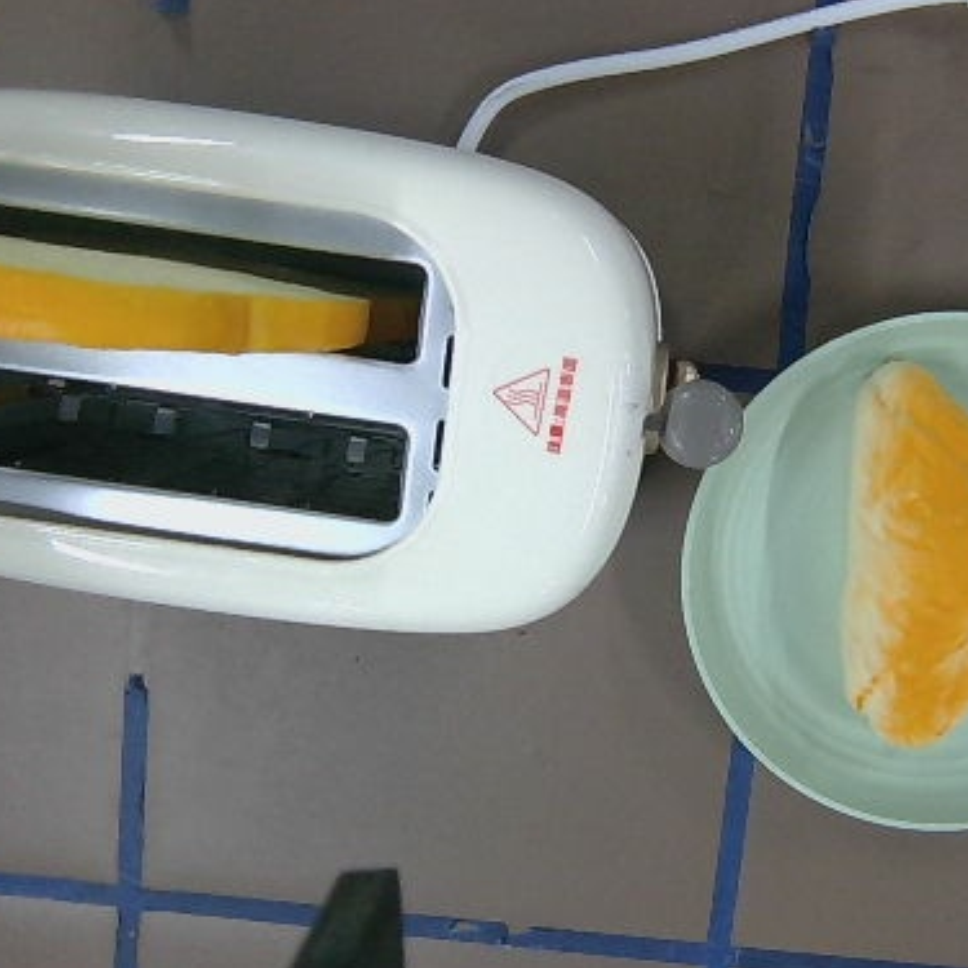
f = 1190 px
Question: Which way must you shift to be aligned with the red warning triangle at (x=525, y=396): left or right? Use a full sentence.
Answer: To center on the red warning triangle at (x=525, y=396), the arm must translate left.

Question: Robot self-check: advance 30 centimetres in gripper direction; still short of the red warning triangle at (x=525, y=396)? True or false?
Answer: false

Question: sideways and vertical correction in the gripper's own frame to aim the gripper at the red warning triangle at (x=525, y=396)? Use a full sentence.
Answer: In the gripper's own frame, pointing the fingers straight at the red warning triangle at (x=525, y=396) calls for a shift of 3.9 centimetres to the left and 6.3 centimetres up.

